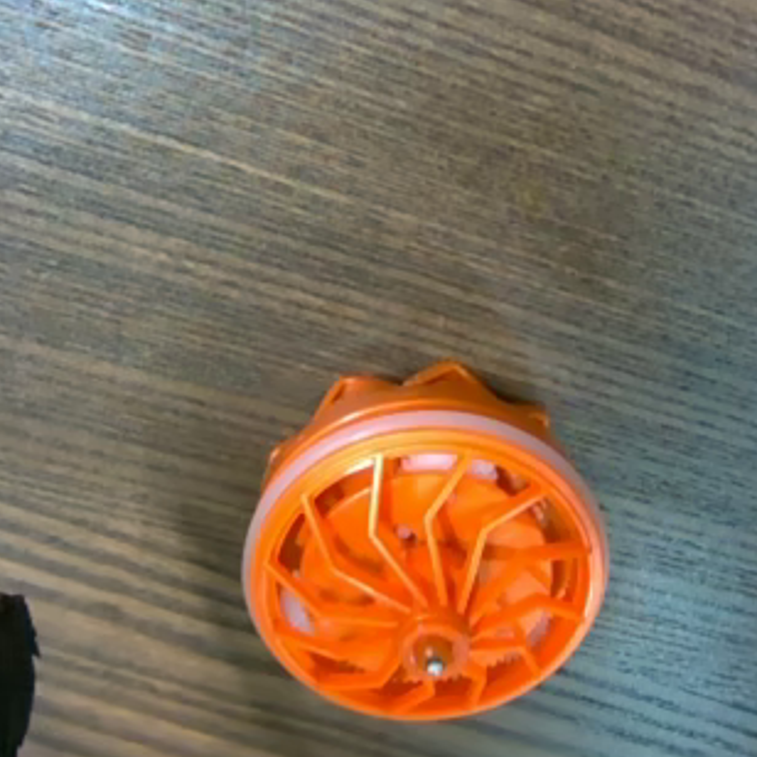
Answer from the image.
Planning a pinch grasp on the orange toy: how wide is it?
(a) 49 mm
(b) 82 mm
(a) 49 mm

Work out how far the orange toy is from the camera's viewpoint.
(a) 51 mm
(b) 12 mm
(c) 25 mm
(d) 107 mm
(d) 107 mm

